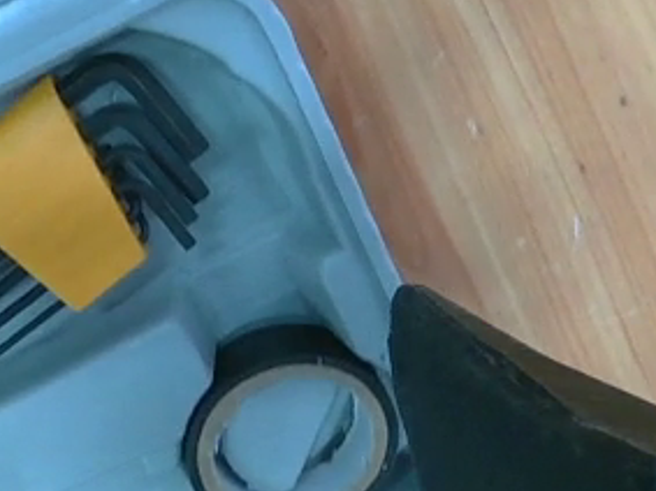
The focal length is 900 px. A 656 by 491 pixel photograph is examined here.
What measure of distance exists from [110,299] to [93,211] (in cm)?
2.0

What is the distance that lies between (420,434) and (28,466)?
0.248 feet

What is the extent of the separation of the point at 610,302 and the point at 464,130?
2.07 inches

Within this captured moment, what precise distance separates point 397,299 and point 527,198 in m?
0.047

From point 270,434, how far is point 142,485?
1.08 inches

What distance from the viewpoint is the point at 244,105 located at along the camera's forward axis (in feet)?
0.517

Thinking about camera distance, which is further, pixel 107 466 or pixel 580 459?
pixel 107 466

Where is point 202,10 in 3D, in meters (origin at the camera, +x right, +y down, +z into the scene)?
(-0.020, -0.037, 0.140)

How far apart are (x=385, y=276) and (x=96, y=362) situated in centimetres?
5.4

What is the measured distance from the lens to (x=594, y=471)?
88 millimetres

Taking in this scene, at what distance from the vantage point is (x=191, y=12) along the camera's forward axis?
0.457 feet

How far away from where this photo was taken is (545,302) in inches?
7.93

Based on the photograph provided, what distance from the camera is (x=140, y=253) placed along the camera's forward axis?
15.5 centimetres

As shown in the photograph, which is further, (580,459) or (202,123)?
(202,123)

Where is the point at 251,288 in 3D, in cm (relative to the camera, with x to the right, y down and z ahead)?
(-1.5, 0.8, 17.5)

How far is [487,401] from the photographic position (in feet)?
0.374

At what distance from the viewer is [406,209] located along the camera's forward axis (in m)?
0.185

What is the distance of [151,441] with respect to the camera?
171 mm

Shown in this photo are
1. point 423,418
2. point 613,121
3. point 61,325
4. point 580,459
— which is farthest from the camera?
point 613,121

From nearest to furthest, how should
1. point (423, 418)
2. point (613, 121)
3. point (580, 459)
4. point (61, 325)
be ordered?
point (580, 459), point (423, 418), point (61, 325), point (613, 121)

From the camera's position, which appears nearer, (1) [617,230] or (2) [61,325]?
(2) [61,325]

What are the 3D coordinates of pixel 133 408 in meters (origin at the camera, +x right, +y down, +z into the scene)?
(-0.036, 0.031, 0.167)

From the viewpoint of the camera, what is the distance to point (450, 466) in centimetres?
12.8
